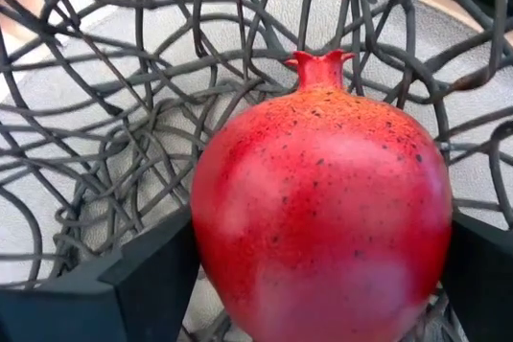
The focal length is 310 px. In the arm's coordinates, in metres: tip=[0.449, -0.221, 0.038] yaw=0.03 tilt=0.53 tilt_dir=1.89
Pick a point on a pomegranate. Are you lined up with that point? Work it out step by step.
Pomegranate: at (322, 219)
Where the gripper would land: (312, 219)
Error right in the image ≈ 0.005 m
Error up in the image ≈ 0.001 m
Image right, in the arm's axes = (cos(yaw), sin(yaw)) = (cos(0.03), sin(0.03)) = (1.000, 0.030)
Image up, in the arm's axes = (-sin(yaw), cos(yaw)) = (-0.030, 1.000)
Move = error right × image right + error up × image up = 0.005 × (1.000, 0.030) + 0.001 × (-0.030, 1.000) = (0.005, 0.001) m
Target = tip + move = (0.449, -0.221) + (0.005, 0.001) = (0.454, -0.220) m
Distance to move = √(0.005² + 0.001²) = 0.005 m
Lined up (within 0.02 m)? 0.005 < 0.02, so yes
